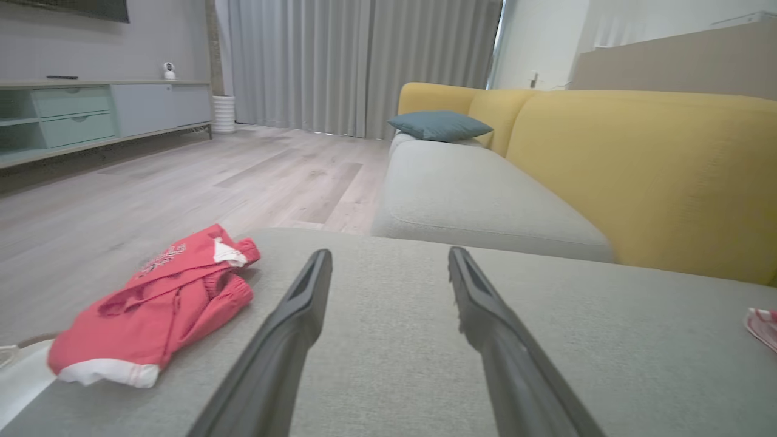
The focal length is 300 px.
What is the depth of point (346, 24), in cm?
321.5
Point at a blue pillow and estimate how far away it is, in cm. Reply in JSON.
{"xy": [440, 125], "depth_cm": 168.1}
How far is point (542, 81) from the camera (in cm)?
193.6
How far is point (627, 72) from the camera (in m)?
1.188
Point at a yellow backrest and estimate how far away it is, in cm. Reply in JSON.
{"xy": [637, 170], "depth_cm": 68.0}
